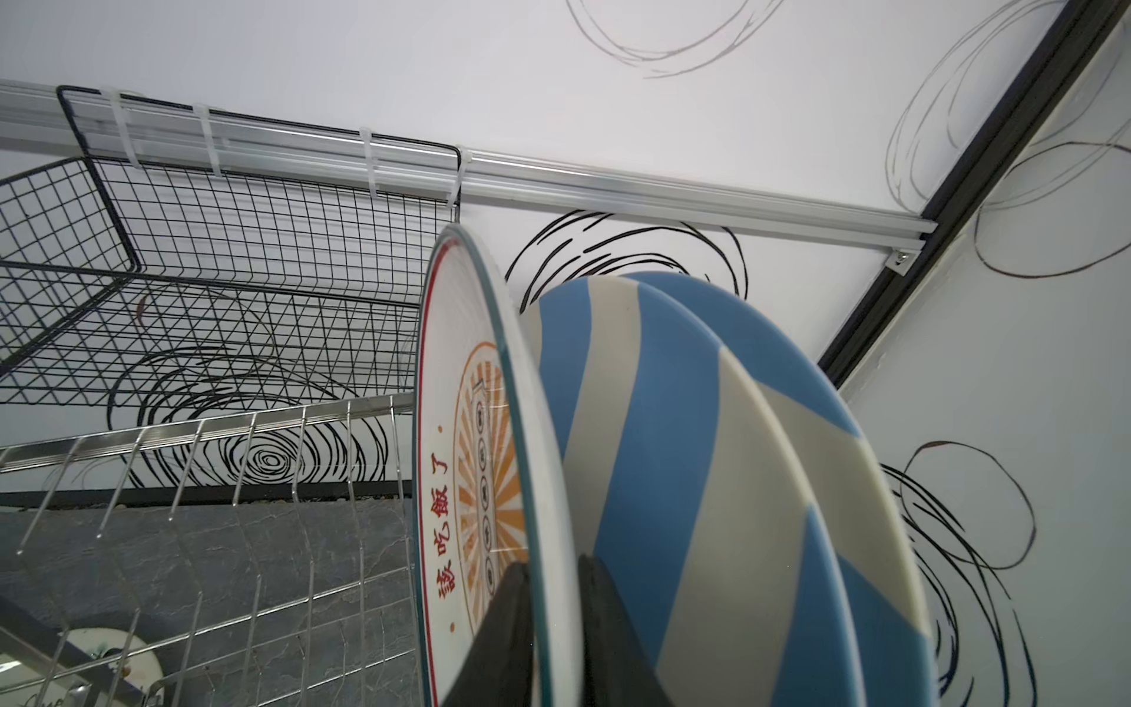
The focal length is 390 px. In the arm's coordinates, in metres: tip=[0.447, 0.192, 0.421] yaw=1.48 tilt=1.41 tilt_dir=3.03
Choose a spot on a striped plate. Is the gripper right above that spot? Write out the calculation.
Striped plate: pixel (693, 506)
Spot straight below the gripper: (548, 576)
Error right in the picture: about 0.038 m
Error up in the picture: about 0.015 m
Picture right, in the arm's axes = (cos(yaw), sin(yaw)) = (cos(1.48), sin(1.48)) = (0.091, 0.996)
Picture up, in the arm's axes = (-sin(yaw), cos(yaw)) = (-0.996, 0.091)
Move = error right * picture right + error up * picture up = 0.038 * (0.091, 0.996) + 0.015 * (-0.996, 0.091) = (-0.011, 0.039) m
Target = tip + move = (0.447, 0.192) + (-0.011, 0.039) = (0.436, 0.231) m
Distance to move = sqrt((-0.011)^2 + 0.039^2) = 0.041 m
Lined up (within 0.02 m)? 0.041 >= 0.02, so no
